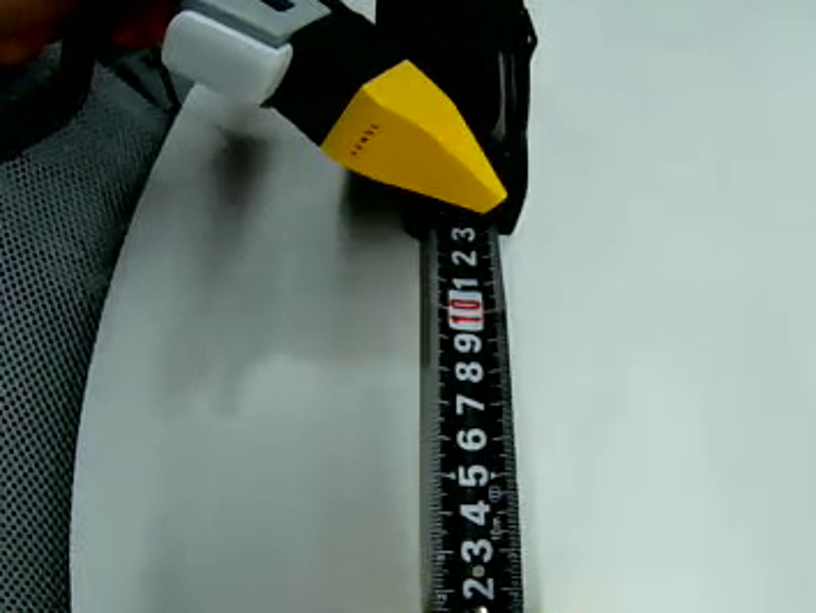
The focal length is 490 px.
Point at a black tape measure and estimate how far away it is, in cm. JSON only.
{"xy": [478, 609], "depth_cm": 11.0}
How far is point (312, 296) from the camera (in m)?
0.165
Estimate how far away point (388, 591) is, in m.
0.132
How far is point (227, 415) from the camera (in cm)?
15.1
